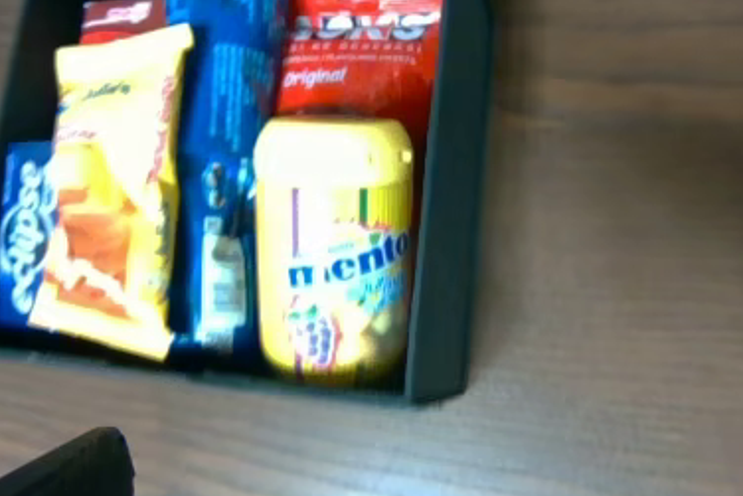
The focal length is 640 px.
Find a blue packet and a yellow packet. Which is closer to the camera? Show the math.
Blue packet: at (28, 222), depth ≈ 25.7 cm
Yellow packet: at (111, 168), depth ≈ 23.3 cm
Depths: 23.3 < 25.7
Answer: yellow packet
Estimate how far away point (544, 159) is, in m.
0.29
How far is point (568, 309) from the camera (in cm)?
27.4
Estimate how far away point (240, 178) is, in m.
0.25
